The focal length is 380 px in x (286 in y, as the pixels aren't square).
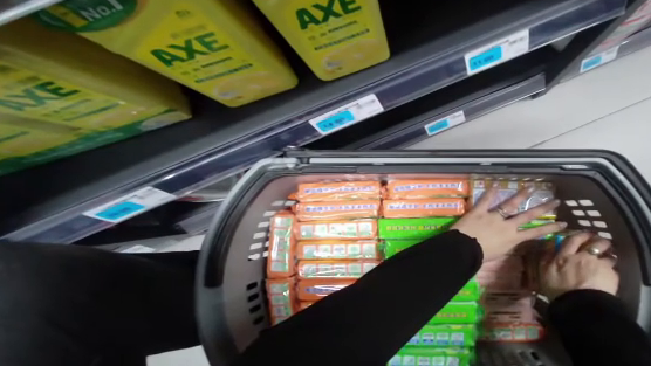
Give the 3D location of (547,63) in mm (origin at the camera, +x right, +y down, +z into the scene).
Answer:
(391, -283, 596)

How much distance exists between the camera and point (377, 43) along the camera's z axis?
13.66 inches

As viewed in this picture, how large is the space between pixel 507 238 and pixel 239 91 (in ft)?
1.14

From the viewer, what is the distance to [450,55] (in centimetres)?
37.1

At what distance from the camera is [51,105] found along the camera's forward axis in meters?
0.34

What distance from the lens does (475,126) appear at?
749 millimetres

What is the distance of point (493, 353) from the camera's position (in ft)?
1.51

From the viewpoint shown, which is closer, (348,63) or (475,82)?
(348,63)

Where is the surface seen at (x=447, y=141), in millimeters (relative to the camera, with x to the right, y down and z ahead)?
(252, -113, 744)

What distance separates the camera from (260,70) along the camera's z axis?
358 mm

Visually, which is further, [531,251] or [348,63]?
[531,251]

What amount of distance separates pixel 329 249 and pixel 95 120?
0.951 ft

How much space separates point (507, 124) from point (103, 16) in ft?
2.30

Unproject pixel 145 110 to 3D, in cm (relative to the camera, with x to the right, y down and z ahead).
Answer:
(-15.6, -8.7, 39.8)

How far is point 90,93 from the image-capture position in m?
0.34

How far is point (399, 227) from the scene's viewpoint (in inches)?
18.41

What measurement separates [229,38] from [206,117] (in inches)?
6.29

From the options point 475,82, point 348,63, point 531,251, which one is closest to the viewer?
point 348,63

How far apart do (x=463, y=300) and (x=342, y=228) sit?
194 millimetres

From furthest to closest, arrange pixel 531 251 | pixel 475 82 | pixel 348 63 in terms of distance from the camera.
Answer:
1. pixel 475 82
2. pixel 531 251
3. pixel 348 63

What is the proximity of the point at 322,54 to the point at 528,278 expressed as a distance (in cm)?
46.4

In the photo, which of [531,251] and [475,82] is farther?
[475,82]

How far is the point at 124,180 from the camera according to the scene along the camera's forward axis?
0.47 m
